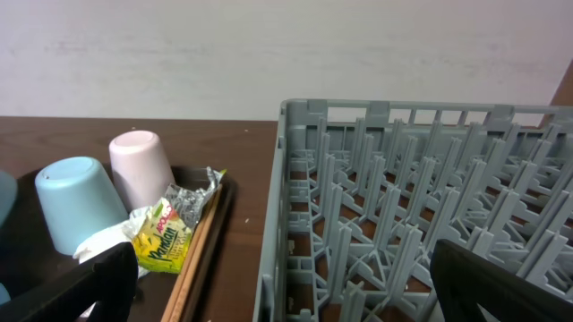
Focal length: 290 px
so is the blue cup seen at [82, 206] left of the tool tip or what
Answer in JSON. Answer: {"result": true}
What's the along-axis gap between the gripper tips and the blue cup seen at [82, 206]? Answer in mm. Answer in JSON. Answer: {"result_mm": 161}
